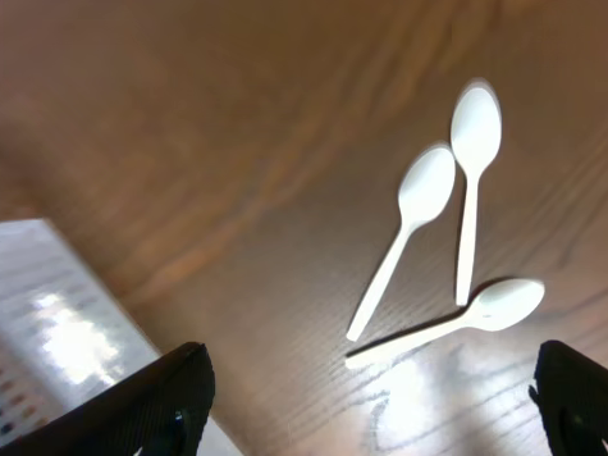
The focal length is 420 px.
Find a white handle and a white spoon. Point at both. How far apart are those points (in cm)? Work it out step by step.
White handle: at (374, 293), depth ≈ 33.0 cm
White spoon: at (476, 117), depth ≈ 30.5 cm
Gap in the image plane ≈ 15.3 cm
Depth gap = 33.0 - 30.5 = 2.5 cm
Straight-line distance = √(gap in the image plane² + depth gap²) = √(15.3² + 2.5²) = 15.5 cm
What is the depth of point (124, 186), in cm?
32.0
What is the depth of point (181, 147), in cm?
31.4
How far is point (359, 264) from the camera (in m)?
0.328
